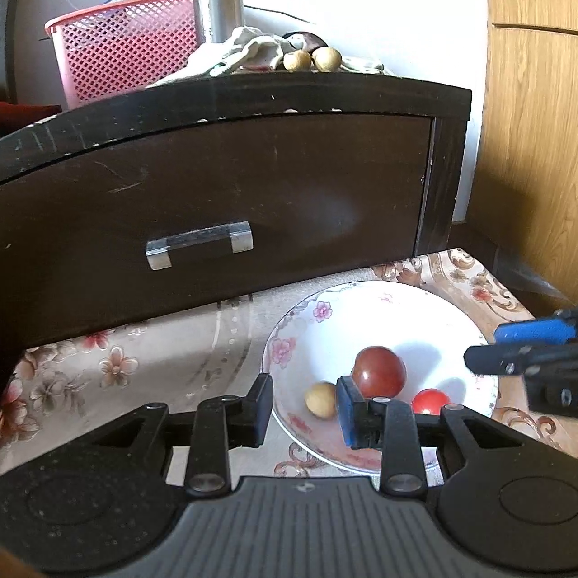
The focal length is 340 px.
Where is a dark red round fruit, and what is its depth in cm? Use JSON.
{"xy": [380, 371], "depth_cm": 23.0}
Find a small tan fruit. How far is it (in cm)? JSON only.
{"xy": [321, 400], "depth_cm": 23.6}
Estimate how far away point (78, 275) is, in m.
0.256
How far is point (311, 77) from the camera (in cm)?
22.1
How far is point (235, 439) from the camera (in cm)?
10.5
